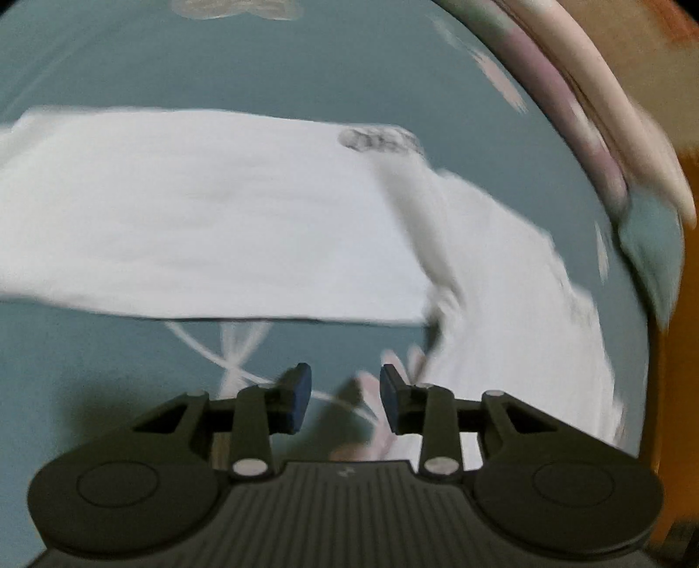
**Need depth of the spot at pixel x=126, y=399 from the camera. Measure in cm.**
12.4 cm

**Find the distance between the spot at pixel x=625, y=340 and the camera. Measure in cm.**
53.0 cm

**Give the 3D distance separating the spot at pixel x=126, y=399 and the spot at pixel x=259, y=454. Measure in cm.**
10.4 cm

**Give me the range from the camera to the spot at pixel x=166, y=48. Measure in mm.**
164 mm

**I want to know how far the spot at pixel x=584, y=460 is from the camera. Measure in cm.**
5.2 cm

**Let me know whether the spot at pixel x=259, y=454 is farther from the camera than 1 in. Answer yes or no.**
Yes

